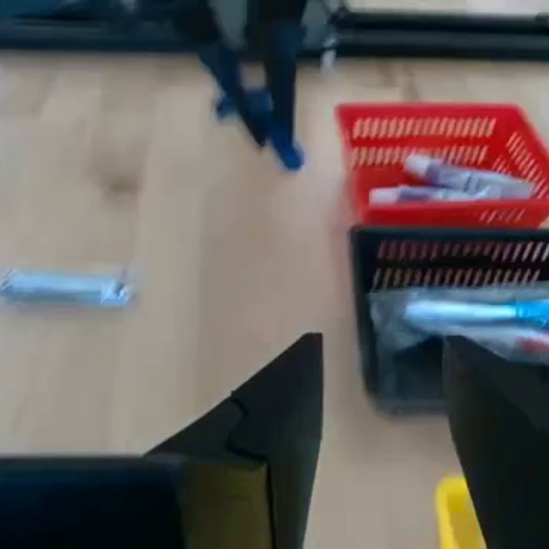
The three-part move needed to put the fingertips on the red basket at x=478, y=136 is 101mm to the right, 18mm up and 326mm forward.
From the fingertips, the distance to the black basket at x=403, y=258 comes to 210mm.
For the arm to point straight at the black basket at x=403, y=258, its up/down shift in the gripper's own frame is 47mm down.
